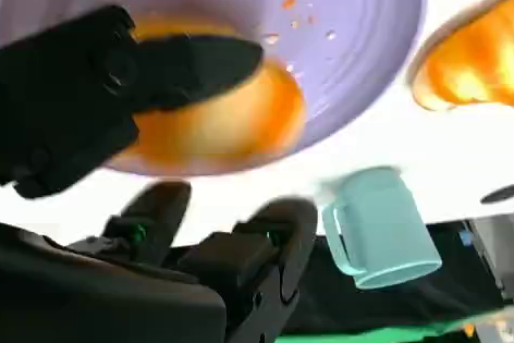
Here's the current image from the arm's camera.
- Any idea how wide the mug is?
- roughly 8.7 cm
